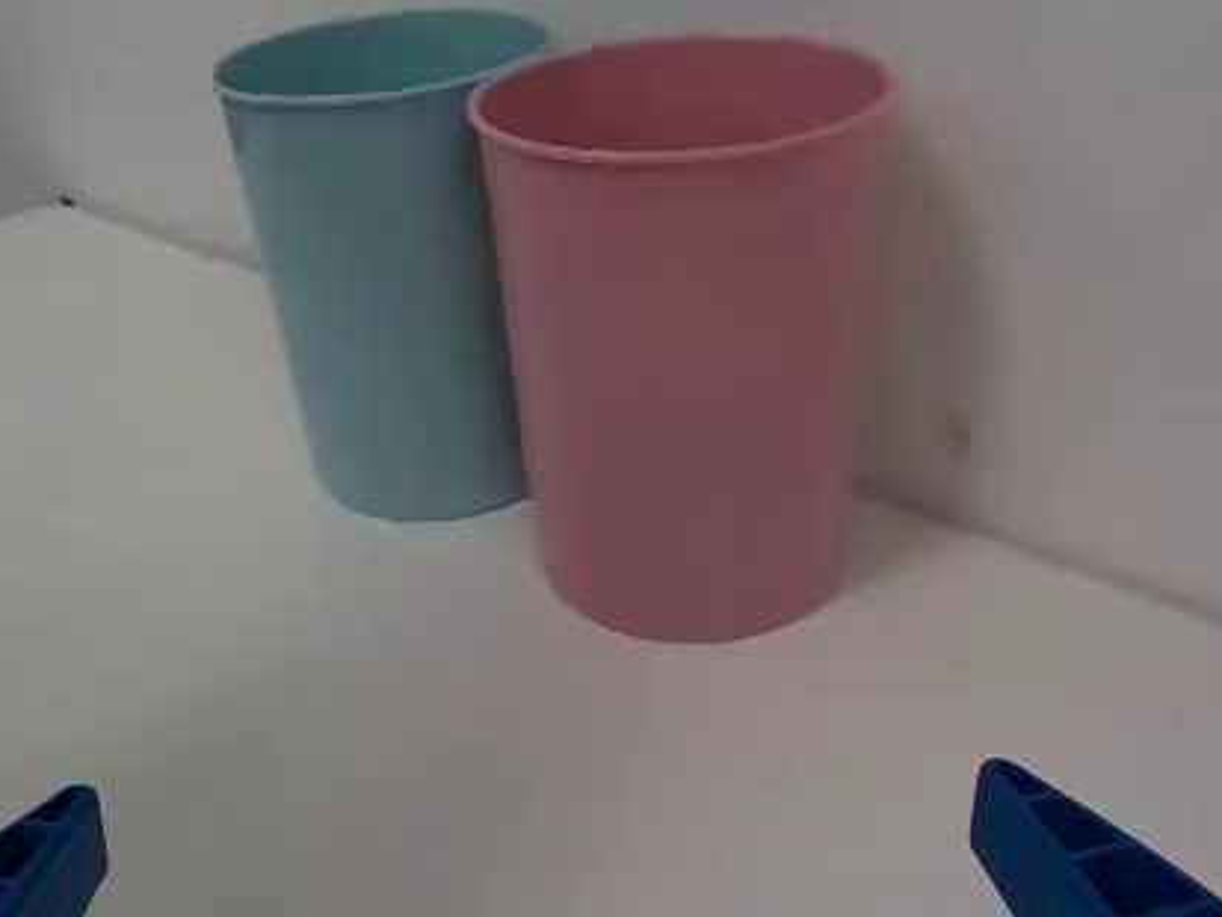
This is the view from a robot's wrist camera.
The true width of the pink bin near column 684, row 276 is 143 millimetres.
The camera sees the pink bin near column 684, row 276 at a depth of 416 millimetres.
Judging from the image, the pink bin near column 684, row 276 is about 268 millimetres long.
